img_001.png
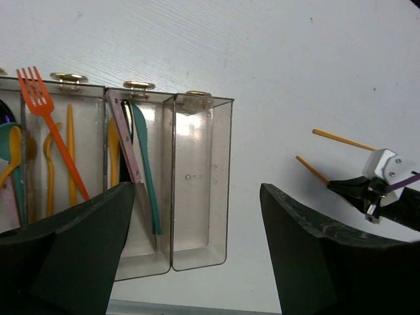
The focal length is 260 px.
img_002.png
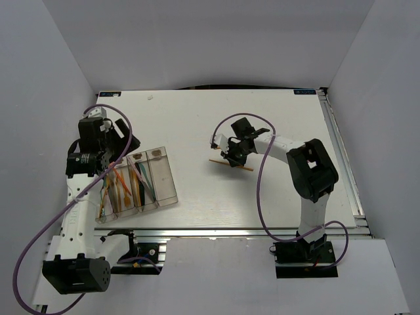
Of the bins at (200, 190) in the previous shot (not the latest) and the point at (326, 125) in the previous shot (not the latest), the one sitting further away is the point at (326, 125) in the previous shot (not the latest).
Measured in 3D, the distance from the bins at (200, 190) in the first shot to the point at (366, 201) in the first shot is 25.9 cm.
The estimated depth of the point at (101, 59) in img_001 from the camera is 33.5 cm.
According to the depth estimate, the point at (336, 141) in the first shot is 50.0 cm from the camera.
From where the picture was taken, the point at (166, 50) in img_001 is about 36.5 cm away.
